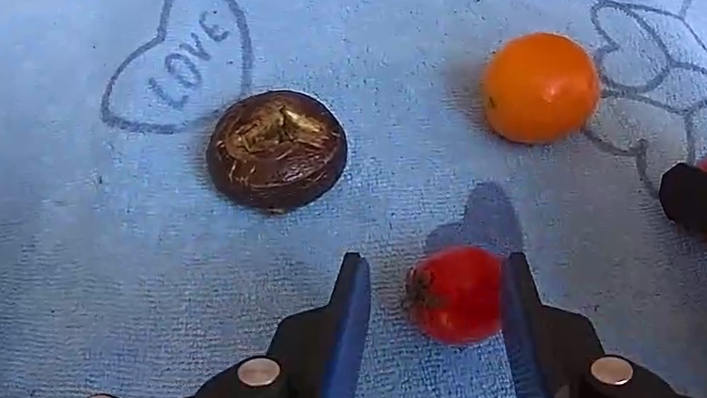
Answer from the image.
Q1. Cutting away the image from the bottom up, is the orange fruit near (541, 88) gone before the dark brown round fruit near (276, 151)?
A1. no

Q2. Once the image is turned upside down by a half-turn rotation, is the orange fruit near (541, 88) on the right or left of the dark brown round fruit near (276, 151)?
A2. left

Q3. If the dark brown round fruit near (276, 151) tows the orange fruit near (541, 88) behind it, which way is the pair heading in the image, left or right?
A3. left

